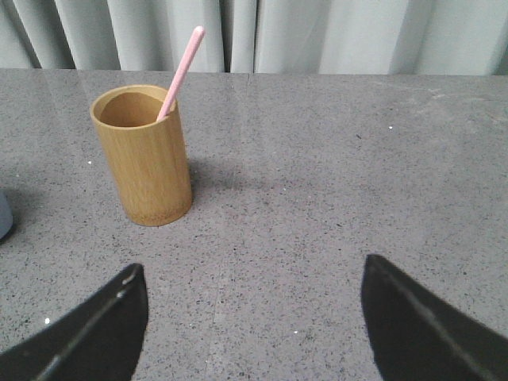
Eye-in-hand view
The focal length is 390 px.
(1) Is the pale pink chopstick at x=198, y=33 to the gripper's left or to its right? Tell me briefly.
Solution: The pale pink chopstick? left.
(2) I need the approach-axis distance from the fingertips to the pale pink chopstick. [inches] Tell me briefly.
Solution: Close to 8.2 in.
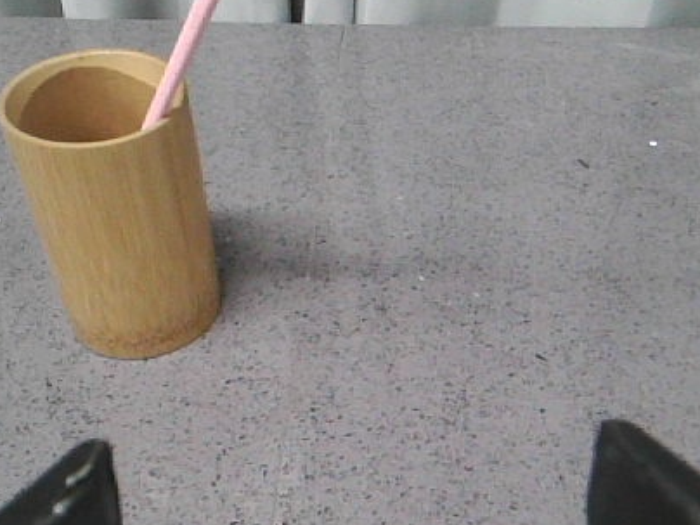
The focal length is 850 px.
(3) Is the bamboo holder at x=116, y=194 to the gripper's left or to its right? Tell me briefly.
Solution: The bamboo holder? left.
(4) I need the approach-axis distance from the fingertips to the bamboo holder. [inches] Tell me briefly.
Solution: Close to 9.5 in.
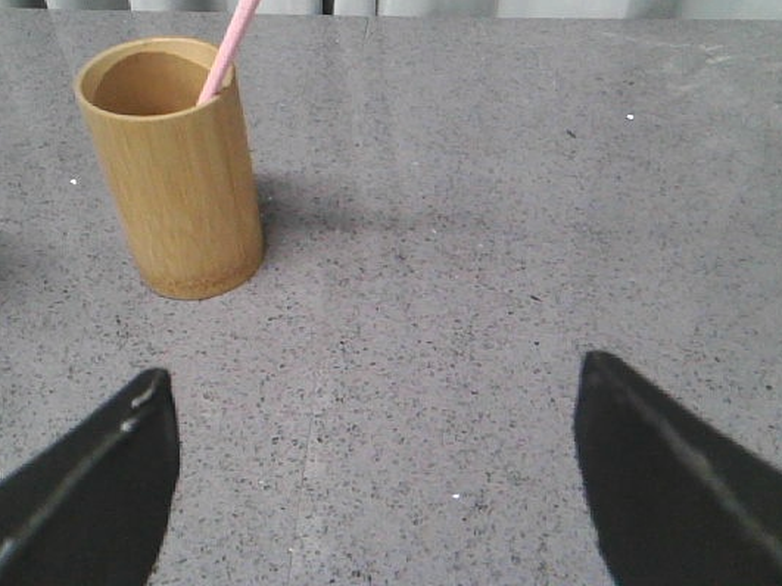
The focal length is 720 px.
(5) Is the bamboo holder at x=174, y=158 to the gripper's left or to its right? Tell me briefly.
Solution: The bamboo holder? left.
(6) I need the approach-axis distance from the fingertips to the bamboo holder. [inches] Tell me briefly.
Solution: Close to 9.5 in.
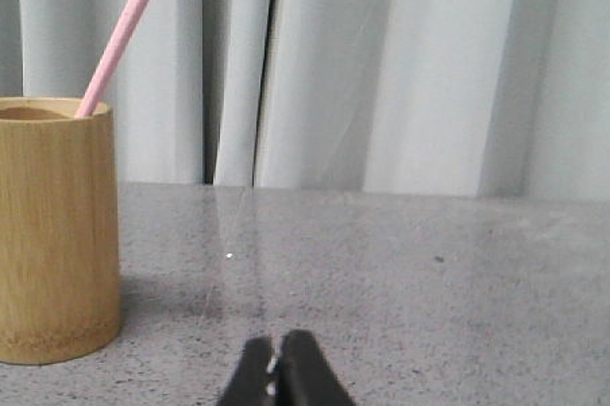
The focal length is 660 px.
(7) Is the bamboo holder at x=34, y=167 to the gripper's left or to its right? Tell me briefly.
Solution: The bamboo holder? left.
(8) I need the approach-axis distance from the fingertips to the bamboo holder. [inches] Tell me briefly.
Solution: Close to 7.9 in.
